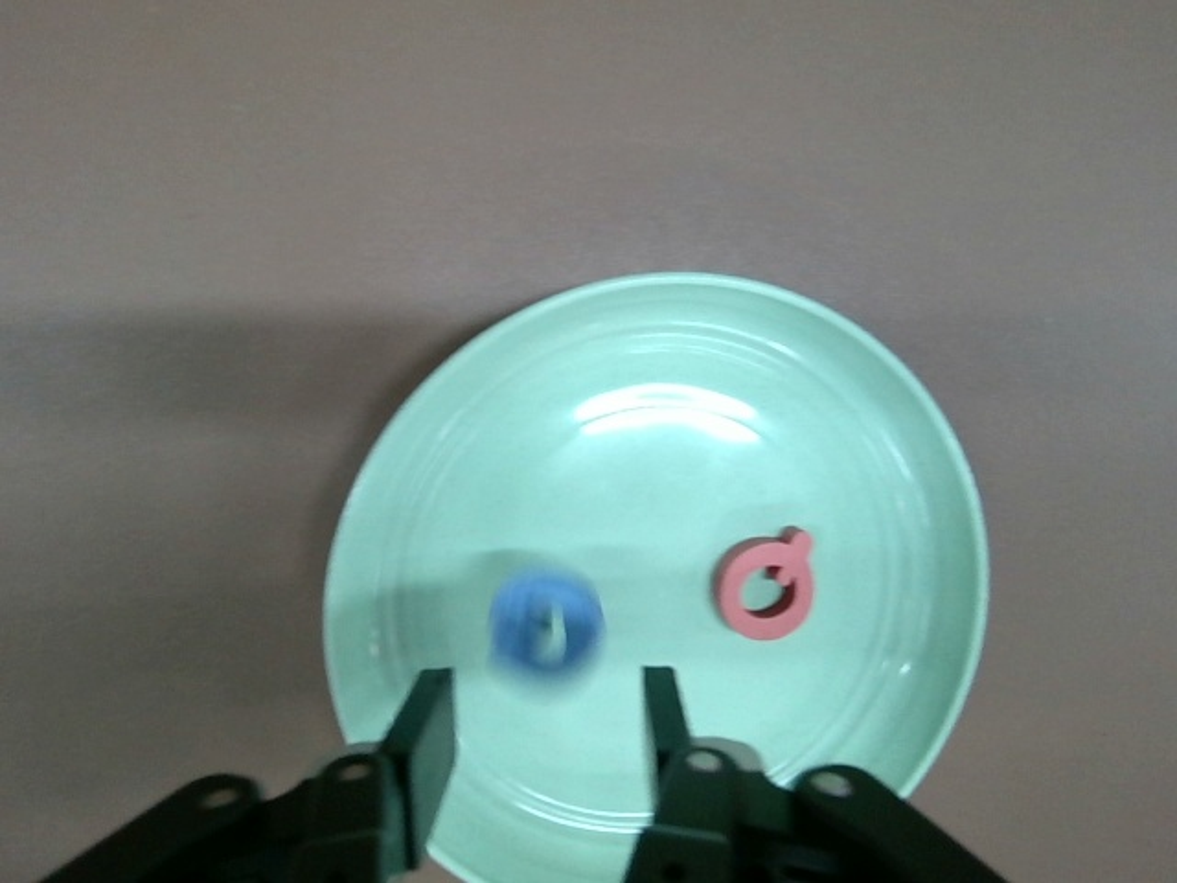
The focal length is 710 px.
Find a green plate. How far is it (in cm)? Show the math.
Pixel: (639, 424)
Endpoints: (328, 664), (970, 472)
Span in pixels = √((970 − 328)² + (664 − 472)²) = 670 px
Actual span ≈ 19.7 cm
Distance from the camera = focal length × actual span ÷ span in pixels = 710 × 19.7 ÷ 670 = 20.9 cm
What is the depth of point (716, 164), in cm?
21.6
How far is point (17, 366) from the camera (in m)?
0.194
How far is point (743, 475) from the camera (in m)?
0.226
